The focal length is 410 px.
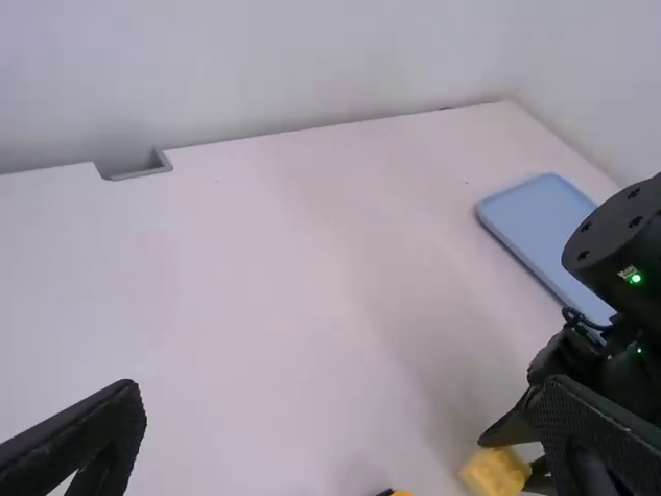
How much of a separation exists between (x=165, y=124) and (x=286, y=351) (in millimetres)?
274

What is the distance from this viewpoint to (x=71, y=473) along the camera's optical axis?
2.81 inches

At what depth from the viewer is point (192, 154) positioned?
1.447ft

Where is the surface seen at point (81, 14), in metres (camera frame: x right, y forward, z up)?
(-0.192, 0.319, 0.181)

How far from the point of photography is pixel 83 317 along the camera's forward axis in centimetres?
29.3

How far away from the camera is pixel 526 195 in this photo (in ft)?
2.019

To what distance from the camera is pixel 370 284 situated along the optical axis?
403 mm

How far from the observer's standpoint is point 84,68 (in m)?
0.346

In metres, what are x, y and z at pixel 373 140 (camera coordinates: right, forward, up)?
(0.061, 0.580, 0.153)

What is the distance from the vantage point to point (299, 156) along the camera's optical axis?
0.499 metres

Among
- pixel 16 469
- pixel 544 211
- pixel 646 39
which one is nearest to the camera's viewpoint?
pixel 16 469

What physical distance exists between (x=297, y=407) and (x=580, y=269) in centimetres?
21.2

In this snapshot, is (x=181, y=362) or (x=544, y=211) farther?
(x=544, y=211)

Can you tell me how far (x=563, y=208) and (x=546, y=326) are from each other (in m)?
0.263

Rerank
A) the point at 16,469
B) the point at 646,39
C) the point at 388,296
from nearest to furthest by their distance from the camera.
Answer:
1. the point at 16,469
2. the point at 388,296
3. the point at 646,39

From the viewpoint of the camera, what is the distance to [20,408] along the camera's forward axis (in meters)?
0.246

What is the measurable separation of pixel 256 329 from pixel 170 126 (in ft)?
0.813

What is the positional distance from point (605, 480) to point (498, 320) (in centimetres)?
37.6

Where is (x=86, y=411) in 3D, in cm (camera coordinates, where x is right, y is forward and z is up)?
(-4.5, 7.6, -3.0)

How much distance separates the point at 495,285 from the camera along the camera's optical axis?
0.464 meters

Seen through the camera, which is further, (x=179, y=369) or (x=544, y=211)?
(x=544, y=211)

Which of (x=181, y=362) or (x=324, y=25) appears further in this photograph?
(x=324, y=25)

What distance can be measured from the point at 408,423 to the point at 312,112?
1.327ft
